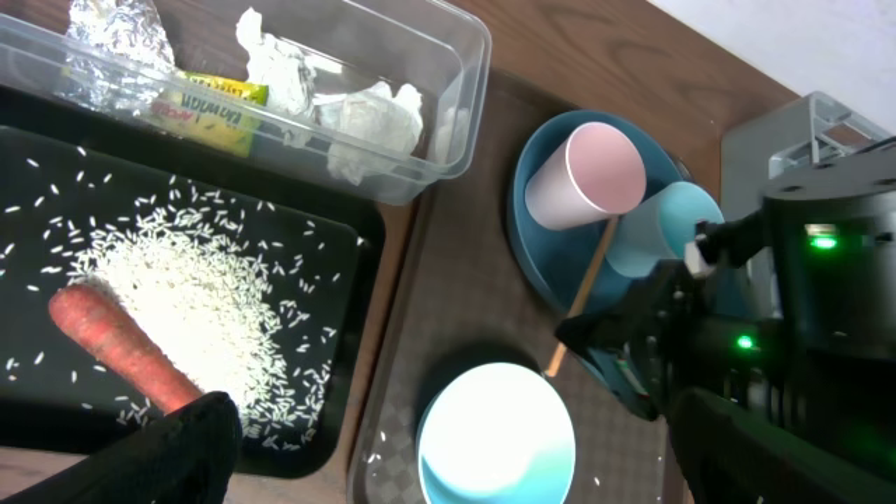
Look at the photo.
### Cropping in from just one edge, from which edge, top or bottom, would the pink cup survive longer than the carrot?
bottom

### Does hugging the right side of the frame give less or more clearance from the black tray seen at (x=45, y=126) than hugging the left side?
more

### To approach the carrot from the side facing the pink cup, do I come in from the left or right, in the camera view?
right

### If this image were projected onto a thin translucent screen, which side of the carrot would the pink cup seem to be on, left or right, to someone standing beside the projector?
right

